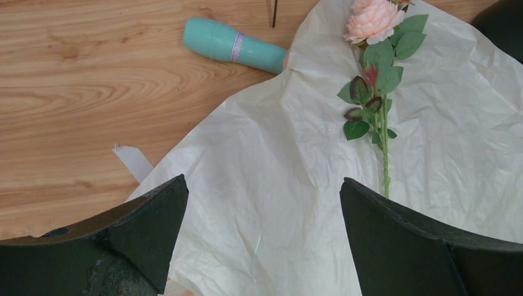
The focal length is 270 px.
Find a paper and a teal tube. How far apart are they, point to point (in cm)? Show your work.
Paper: pixel (266, 158), depth ≈ 30.1 cm
Teal tube: pixel (213, 39), depth ≈ 31.4 cm
Gap across the image ≈ 15.3 cm
Depth gap = 31.4 - 30.1 = 1.3 cm
Distance = √(gap across the image² + depth gap²) = √(15.3² + 1.3²) = 15.4 cm
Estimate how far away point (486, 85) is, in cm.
37.8
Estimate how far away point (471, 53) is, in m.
0.37
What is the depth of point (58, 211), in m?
0.32
